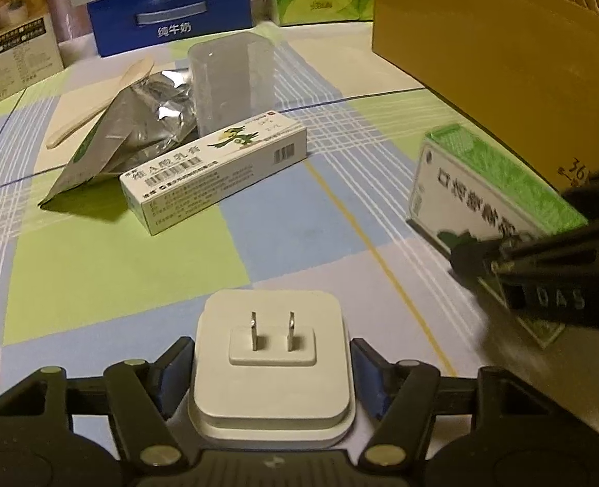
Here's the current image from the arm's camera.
From the camera, how far is the spot at pixel (421, 429) in cm? Format: JSON
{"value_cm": 6.8}

Can you measure the spot at pixel (109, 63) to the spot at pixel (79, 73) in cm? Format: JSON
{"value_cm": 4.2}

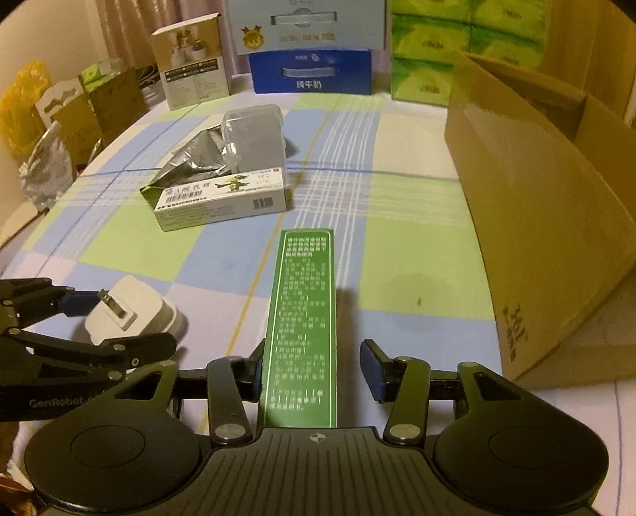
From the camera, how far is the spot at pixel (307, 215) in cm? Format: JSON
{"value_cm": 25.8}

Can you measure the spot at pixel (453, 283) to the spot at pixel (78, 259) in cm? Format: JSON
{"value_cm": 36.2}

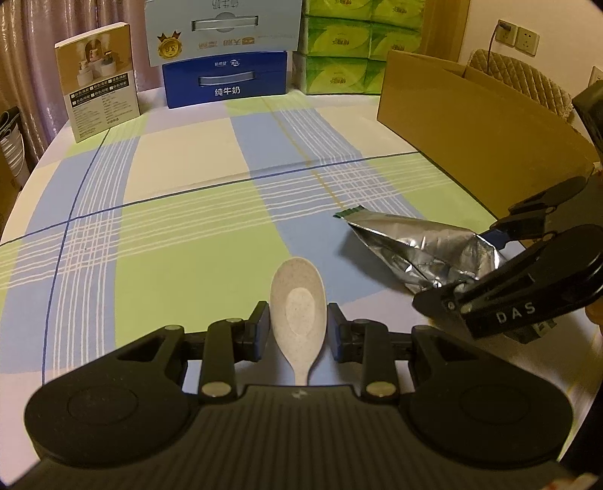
From the camera, how far is the spot at pixel (331, 269) in cm? Format: JSON
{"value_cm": 21.2}

Can you measure the spot at pixel (89, 68) to the spot at pixel (282, 279) in cm? Format: JSON
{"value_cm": 44.9}

